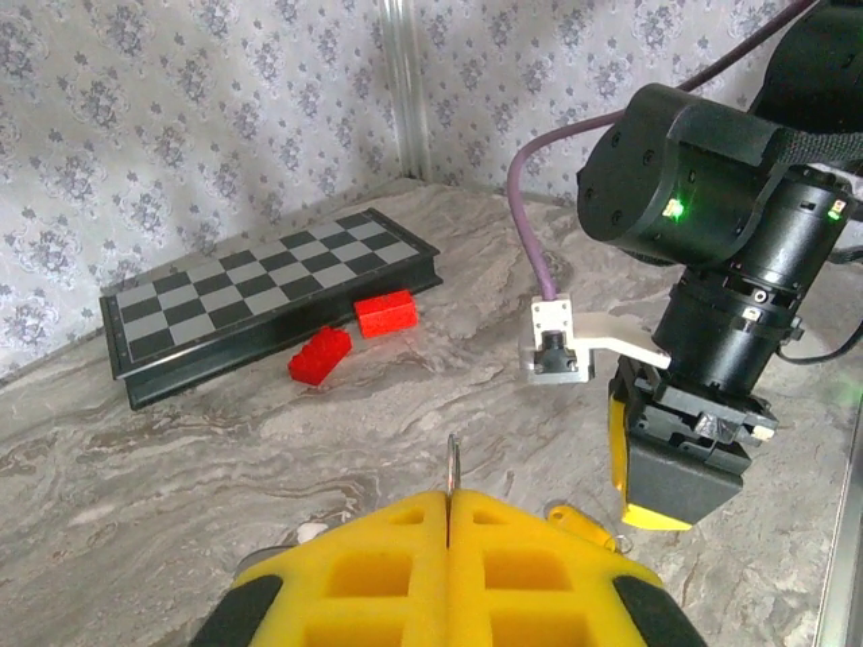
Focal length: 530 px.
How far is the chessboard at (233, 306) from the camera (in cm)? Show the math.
Real span ≈ 35.0 cm
Edges: (111, 356), (413, 235)
Apparent span = sqrt((413 - 111)^2 + (356 - 235)^2) = 325 px
Depth = focal length * real span / apparent span = 530 * 35.0 / 325 = 57.1 cm
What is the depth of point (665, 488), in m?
0.267
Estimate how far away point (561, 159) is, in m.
0.838
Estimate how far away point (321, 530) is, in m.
0.376
